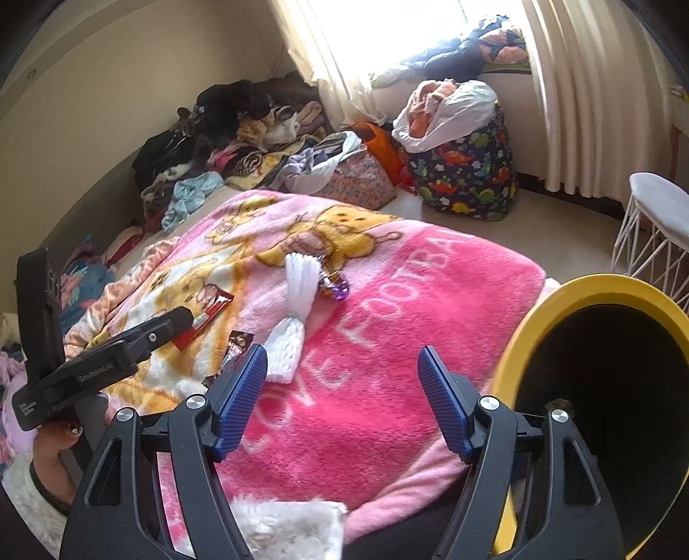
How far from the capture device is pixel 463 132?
2.649 feet

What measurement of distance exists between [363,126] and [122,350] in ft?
5.482

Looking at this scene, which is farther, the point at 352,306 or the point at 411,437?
the point at 352,306

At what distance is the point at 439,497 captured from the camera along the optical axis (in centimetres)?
13.4

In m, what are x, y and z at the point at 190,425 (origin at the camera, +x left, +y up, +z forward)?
(0.047, -0.044, 0.063)

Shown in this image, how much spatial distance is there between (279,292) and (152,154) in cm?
179.5

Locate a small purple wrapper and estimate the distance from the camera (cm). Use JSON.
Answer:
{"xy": [334, 287], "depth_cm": 29.2}

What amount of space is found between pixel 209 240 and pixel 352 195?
890 millimetres

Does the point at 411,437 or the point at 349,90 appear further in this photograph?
the point at 349,90

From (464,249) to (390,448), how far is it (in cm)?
22.8

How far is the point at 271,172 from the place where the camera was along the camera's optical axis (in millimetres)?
1521

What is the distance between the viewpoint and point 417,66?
1070 mm

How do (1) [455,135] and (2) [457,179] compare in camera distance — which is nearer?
(1) [455,135]

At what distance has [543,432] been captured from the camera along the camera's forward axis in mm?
60

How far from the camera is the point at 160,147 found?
132.5cm

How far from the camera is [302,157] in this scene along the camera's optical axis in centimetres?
136.6

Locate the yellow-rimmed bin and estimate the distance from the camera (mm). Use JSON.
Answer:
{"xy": [560, 297], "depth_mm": 160}

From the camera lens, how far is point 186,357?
11.70 inches

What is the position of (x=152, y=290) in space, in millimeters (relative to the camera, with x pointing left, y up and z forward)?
(492, -19, 556)
